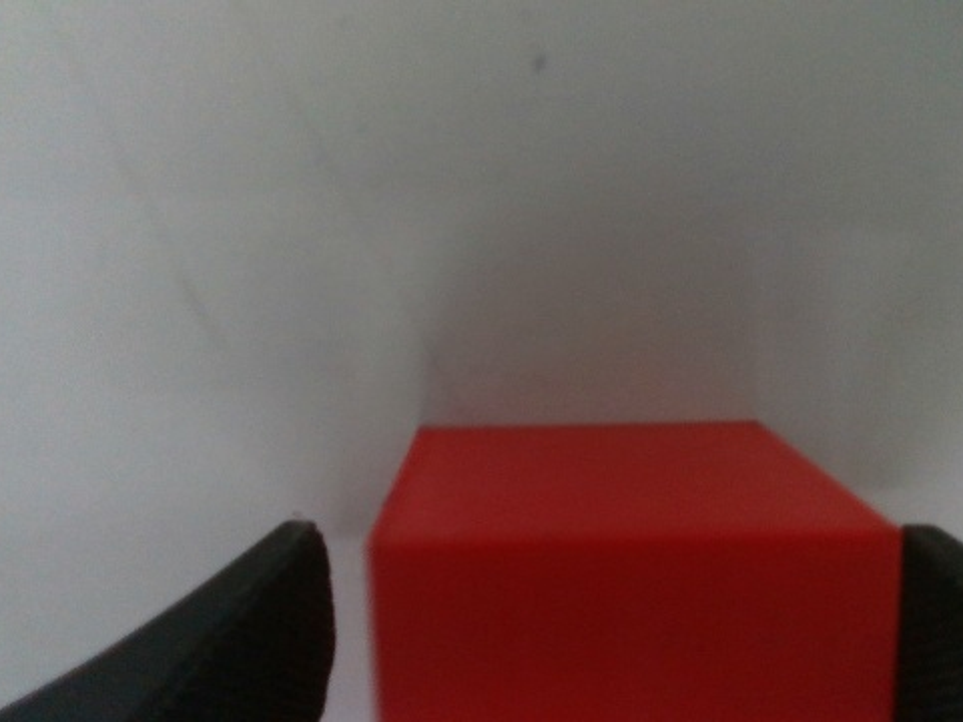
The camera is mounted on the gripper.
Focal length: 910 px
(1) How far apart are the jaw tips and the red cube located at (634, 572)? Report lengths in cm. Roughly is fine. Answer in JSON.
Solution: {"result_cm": 3}
